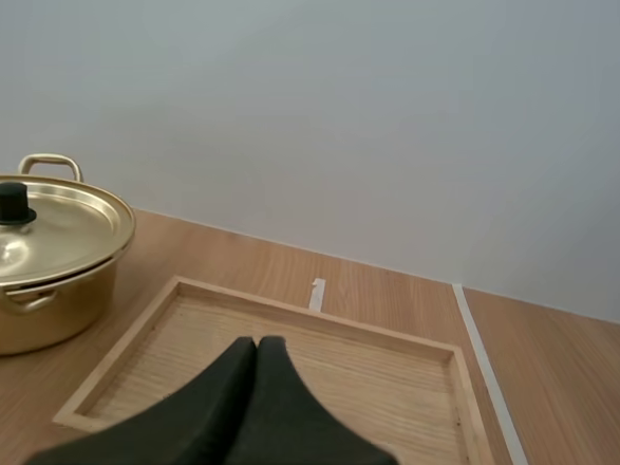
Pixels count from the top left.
Question: Where along the depth axis is the surface at [369, 247], counting from the camera? A rough figure will do. Reply in plain English.
Answer: Somewhere near 20 inches.

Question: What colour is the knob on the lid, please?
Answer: Black.

Question: what depth is the surface at [477, 155] at
A rough figure will do. Reply in plain English.
Answer: It's 17 inches away.

Question: Which one is closer to the lens, the surface at [4, 374] or the wooden tray @ [388, 377], in this image? Reply in plain English.
Answer: The surface at [4, 374], I think.

Question: please estimate depth for the surface at [367, 193]
A rough figure will do. Reply in plain English.
Answer: Somewhere near 18 inches.

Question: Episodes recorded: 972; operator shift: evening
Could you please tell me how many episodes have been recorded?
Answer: 972 episodes.

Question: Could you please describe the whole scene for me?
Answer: A shallow, empty wooden tray sits on a wood-grain surface in front of a plain, pale wall. A gold-coloured pot with its lid on is partly visible at the left edge. Dark gripper fingers reach in from the bottom of the view, and there are pale strips on the surface.

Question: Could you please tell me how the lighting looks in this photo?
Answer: Soft and somewhat dim.

